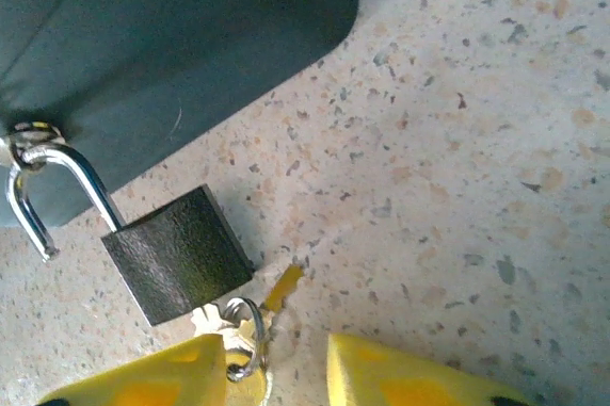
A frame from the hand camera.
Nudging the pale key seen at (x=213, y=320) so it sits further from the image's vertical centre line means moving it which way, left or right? Left.
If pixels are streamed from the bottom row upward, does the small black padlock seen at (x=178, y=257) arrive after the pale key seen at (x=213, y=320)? Yes.
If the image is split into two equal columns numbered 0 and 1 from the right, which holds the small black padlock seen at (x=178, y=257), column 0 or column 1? Column 1.
